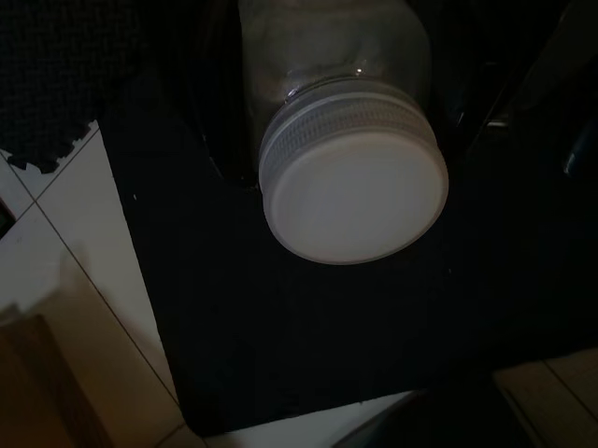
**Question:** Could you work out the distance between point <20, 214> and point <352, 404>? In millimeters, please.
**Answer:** around 835 millimeters

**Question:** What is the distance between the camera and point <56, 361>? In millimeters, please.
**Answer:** around 800 millimeters

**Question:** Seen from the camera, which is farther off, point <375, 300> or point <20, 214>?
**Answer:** point <20, 214>

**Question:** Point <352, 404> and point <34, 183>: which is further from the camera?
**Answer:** point <34, 183>

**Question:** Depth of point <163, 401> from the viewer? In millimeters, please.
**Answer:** around 752 millimeters

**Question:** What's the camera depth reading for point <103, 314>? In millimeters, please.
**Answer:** around 791 millimeters

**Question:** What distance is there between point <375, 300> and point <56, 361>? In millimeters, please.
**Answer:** around 698 millimeters

